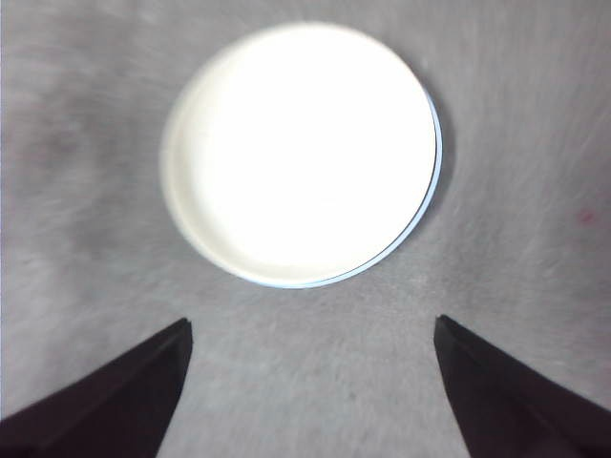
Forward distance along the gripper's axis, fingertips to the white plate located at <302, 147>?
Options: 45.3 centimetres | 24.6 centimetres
24.6 centimetres
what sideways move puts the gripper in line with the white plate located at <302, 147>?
0.9 centimetres to the left
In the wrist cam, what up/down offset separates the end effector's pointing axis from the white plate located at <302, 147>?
0.6 centimetres up
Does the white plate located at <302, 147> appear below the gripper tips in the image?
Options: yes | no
no
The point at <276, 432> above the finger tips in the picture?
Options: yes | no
no
